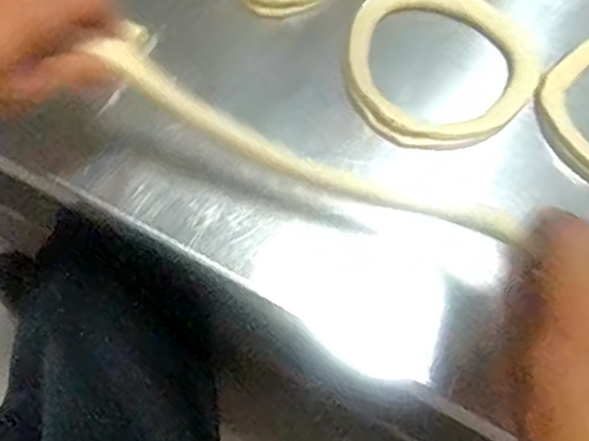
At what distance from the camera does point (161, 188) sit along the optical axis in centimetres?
49.8

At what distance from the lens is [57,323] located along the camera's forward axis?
660 millimetres

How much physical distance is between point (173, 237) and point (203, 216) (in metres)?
0.028

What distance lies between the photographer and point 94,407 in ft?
2.057

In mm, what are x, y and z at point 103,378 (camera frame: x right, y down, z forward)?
(-188, 153, 635)

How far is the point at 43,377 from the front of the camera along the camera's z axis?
63.8 cm

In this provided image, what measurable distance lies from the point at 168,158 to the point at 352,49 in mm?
178

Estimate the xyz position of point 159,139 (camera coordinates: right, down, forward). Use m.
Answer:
(-0.108, -0.065, 0.514)

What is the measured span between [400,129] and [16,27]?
29.9 centimetres

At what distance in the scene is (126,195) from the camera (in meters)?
0.491

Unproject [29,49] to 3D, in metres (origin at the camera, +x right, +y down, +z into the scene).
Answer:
(-0.152, -0.098, 0.360)

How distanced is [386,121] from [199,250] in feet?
0.584

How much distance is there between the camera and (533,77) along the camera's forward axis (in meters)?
0.557

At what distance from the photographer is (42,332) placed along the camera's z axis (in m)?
0.661

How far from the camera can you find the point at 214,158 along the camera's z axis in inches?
20.01

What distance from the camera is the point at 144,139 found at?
51.0cm
